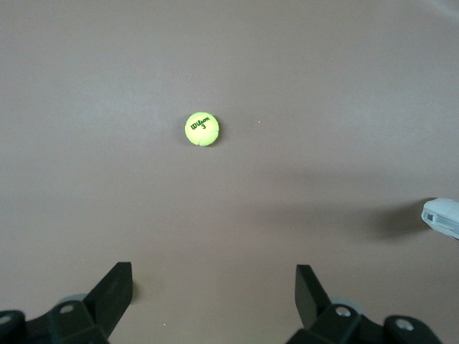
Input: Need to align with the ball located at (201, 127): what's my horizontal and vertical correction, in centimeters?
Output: left by 4.9 cm, up by 12.2 cm
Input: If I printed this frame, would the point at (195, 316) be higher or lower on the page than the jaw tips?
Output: lower
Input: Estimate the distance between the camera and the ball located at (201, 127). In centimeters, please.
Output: 54.6 cm
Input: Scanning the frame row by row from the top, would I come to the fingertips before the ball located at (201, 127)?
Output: no
